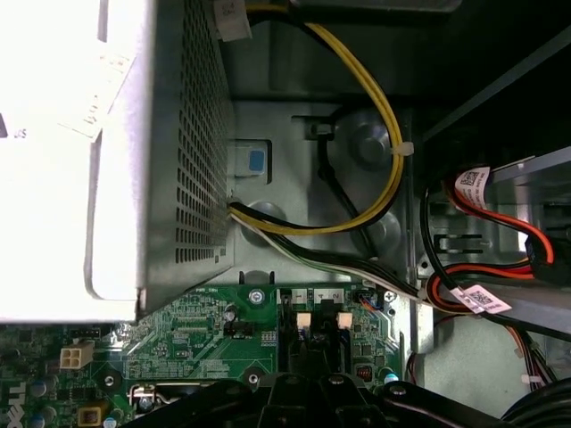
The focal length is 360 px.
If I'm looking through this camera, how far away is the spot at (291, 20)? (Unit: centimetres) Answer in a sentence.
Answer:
Along the camera's viewing axis, the spot at (291, 20) is 13 cm out.
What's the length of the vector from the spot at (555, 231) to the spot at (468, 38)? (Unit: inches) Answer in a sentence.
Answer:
The straight-line distance between the spot at (555, 231) and the spot at (468, 38) is 5 in.
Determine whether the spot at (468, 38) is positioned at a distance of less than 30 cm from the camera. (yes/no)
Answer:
Yes.
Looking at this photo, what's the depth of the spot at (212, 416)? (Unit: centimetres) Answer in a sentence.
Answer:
The distance from the camera to the spot at (212, 416) is 9 cm.
